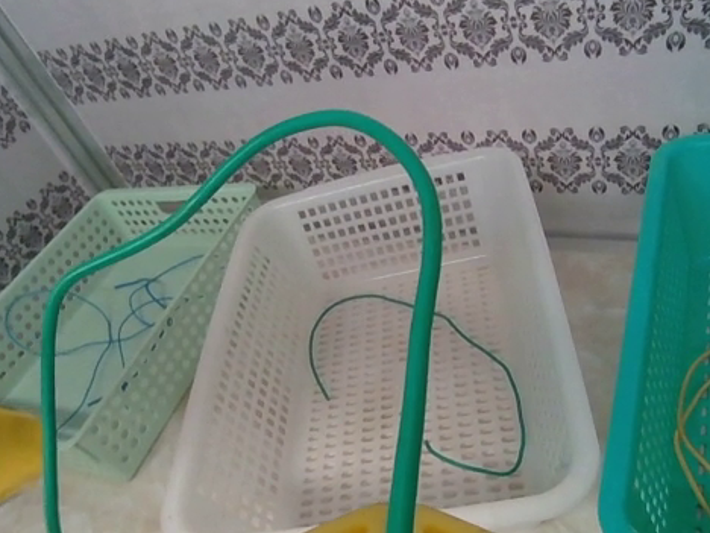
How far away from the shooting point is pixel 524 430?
0.424 m

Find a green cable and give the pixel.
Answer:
(419, 318)

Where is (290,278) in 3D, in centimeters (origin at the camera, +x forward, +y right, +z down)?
(58.9, -6.2, 1.3)

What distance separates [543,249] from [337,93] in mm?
289

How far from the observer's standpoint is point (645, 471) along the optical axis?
0.310 m

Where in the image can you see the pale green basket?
[137, 345]

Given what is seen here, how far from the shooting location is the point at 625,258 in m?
0.531

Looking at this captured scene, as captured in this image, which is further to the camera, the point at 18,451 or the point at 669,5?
the point at 669,5

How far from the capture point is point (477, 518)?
296mm

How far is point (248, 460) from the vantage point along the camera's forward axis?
1.435ft

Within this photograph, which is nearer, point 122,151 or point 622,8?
point 622,8

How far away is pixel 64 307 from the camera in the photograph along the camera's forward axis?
0.740m

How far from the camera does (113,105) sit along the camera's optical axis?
0.769m

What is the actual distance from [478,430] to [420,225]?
8.35 inches

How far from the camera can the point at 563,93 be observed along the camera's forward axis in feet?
1.648

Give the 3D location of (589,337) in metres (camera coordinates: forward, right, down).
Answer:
(0.479, 0.194, 0.059)

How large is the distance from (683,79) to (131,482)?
567 millimetres

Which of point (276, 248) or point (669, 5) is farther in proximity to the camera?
point (276, 248)

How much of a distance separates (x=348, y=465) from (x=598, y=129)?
1.156 feet
